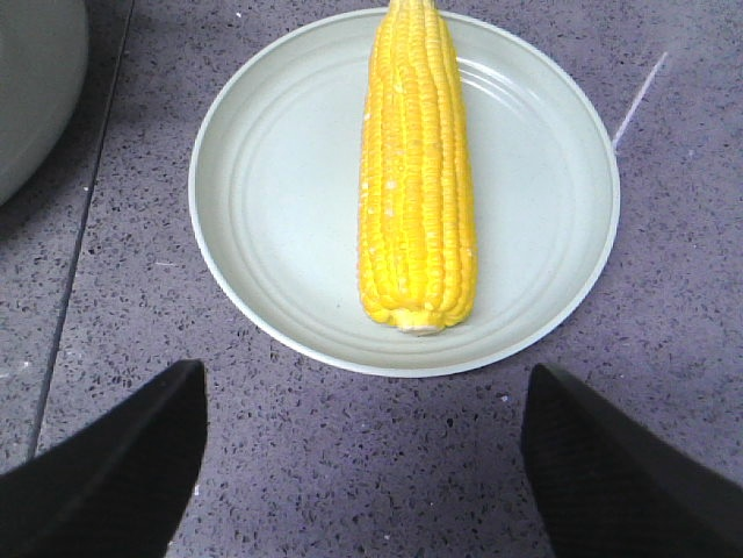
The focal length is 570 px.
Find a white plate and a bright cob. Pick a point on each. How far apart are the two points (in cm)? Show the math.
White plate: at (274, 163), depth ≈ 28.7 cm
Bright cob: at (416, 208), depth ≈ 23.0 cm
Offset in the image plane ≈ 7.2 cm
Depth offset = 28.7 − 23.0 = 5.7 cm
Total distance = √(offset in the image plane² + depth offset²) = √(7.2² + 5.7²) = 9.2 cm
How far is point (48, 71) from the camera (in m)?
0.262
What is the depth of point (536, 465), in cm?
11.4
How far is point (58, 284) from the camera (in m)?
0.267
